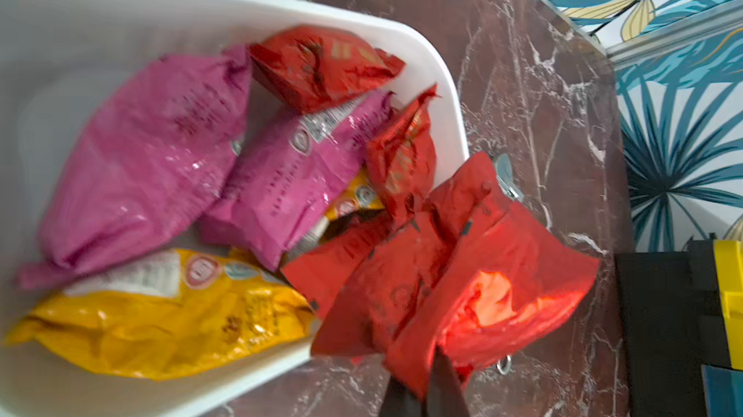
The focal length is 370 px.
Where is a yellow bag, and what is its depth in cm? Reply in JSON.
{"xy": [178, 313], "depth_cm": 15.2}
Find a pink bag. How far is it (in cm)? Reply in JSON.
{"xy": [152, 158], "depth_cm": 16.0}
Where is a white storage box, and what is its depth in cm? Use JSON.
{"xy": [32, 39], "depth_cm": 14.3}
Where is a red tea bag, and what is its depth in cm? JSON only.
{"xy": [320, 67], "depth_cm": 20.0}
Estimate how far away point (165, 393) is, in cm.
13.8
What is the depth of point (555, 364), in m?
0.425
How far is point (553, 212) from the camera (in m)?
0.478
